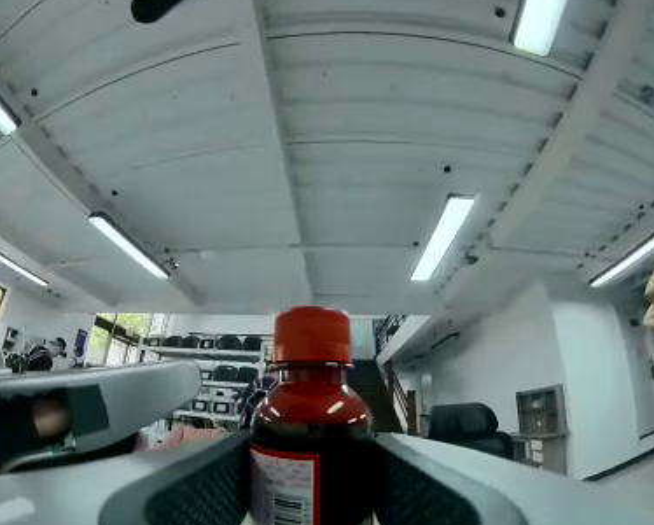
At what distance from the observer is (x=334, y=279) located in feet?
11.470

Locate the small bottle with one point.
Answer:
(313, 476)

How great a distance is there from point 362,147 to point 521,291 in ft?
10.007

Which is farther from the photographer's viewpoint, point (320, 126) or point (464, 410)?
point (320, 126)

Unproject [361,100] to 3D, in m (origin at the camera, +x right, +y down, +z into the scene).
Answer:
(0.212, -0.996, 1.538)

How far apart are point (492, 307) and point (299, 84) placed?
155.39 inches

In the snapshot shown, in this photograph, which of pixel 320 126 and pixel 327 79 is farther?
pixel 320 126

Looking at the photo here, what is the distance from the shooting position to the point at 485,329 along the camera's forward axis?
389.3 centimetres

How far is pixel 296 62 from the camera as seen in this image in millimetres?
1334

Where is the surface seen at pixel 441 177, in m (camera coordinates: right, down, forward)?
(0.904, -0.688, 2.022)

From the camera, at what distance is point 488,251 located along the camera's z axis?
2513 mm

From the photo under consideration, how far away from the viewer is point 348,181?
2.098 m

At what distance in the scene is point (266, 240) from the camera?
2777mm

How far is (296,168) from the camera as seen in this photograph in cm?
200.0

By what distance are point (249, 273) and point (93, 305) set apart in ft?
11.572

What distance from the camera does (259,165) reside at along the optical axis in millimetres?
1962

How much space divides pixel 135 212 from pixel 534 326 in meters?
4.870

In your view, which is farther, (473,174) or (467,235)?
(467,235)

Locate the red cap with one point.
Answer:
(313,335)
